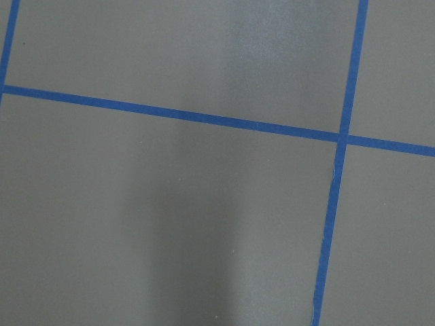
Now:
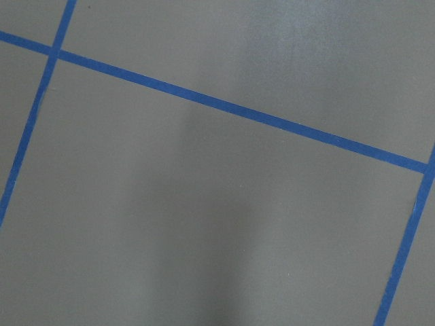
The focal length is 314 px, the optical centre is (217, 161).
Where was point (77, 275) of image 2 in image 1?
[47, 283]
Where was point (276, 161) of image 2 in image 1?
[207, 152]
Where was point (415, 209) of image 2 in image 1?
[335, 175]
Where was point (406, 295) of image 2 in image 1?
[340, 253]
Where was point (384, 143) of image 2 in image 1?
[298, 121]
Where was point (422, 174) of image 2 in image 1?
[335, 143]
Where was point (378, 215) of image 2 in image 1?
[304, 185]
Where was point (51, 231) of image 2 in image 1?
[19, 247]
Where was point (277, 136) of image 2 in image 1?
[204, 130]
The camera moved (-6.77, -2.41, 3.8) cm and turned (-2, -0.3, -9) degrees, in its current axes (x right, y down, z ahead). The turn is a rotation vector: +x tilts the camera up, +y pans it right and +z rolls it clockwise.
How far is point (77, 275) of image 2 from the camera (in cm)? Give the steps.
Match in image 1: (47, 283)
Lens distortion: small
Corrected for the turn = (47, 283) rotated by (2, 0.3, 9) degrees = (35, 243)
Disparity in x = 35 − 77 = -42 px
Pixels from centre = 35 − 217 = -182 px
Depth = (focal length × move right − pixels from centre × move ahead) / disparity = (314 × (-6.77) − (-182) × 3.8) / (-42) = (-2125.78 − (-691.6)) / (-42) = -1434.18 / (-42) = 34.1 cm
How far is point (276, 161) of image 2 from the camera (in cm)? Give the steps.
Match in image 1: (207, 152)
Lens distortion: small
Corrected for the turn = (207, 152) rotated by (2, 0.3, 9) degrees = (211, 140)
Disparity in x = 211 − 276 = -65 px
Pixels from centre = 211 − 217 = -6 px
Depth = (focal length × move right − pixels from centre × move ahead) / disparity = (314 × (-6.77) − (-6) × 3.8) / (-65) = (-2125.78 − (-22.8)) / (-65) = -2102.98 / (-65) = 32.4 cm
